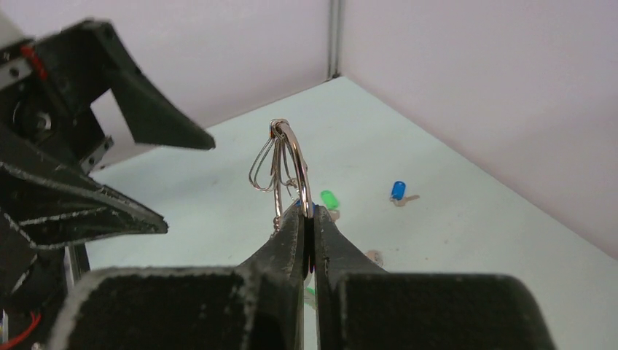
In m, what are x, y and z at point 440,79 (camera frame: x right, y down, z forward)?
(0.265, -0.198, 0.640)

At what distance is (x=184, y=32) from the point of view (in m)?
0.64

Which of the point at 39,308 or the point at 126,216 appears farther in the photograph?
the point at 39,308

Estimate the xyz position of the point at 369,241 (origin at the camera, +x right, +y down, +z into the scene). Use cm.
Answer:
(9.7, 11.0, 52.8)

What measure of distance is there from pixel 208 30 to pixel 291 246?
2.292 feet

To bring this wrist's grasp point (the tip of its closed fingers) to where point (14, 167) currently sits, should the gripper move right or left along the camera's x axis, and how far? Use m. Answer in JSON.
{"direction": "left", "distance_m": 0.152}

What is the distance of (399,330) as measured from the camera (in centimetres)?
3.1

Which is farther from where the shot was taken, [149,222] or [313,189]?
[313,189]

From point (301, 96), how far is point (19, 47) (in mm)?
658

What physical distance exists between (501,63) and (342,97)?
1.241ft

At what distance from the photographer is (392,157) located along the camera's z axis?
2.177ft

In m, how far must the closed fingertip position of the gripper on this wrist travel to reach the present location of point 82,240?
0.16

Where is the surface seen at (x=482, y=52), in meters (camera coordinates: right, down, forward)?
(0.300, -0.216, 0.545)

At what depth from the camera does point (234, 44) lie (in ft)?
2.36

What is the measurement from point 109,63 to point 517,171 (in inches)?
25.43

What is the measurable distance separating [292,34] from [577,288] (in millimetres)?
763

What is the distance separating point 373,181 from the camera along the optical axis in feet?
2.02

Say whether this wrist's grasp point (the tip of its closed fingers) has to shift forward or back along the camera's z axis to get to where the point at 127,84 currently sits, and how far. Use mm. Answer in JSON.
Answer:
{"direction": "forward", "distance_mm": 92}

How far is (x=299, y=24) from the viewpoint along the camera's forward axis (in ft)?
2.56

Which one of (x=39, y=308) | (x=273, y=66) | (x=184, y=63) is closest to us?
(x=39, y=308)

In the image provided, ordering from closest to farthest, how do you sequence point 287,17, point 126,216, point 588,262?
1. point 126,216
2. point 588,262
3. point 287,17

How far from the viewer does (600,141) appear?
456 mm

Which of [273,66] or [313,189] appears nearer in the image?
[313,189]

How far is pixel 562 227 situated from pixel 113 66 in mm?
685

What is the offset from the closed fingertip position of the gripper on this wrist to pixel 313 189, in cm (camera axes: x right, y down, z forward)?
(0.3, 0.9, 45.6)

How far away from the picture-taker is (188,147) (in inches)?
10.86

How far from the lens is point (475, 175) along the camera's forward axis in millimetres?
626
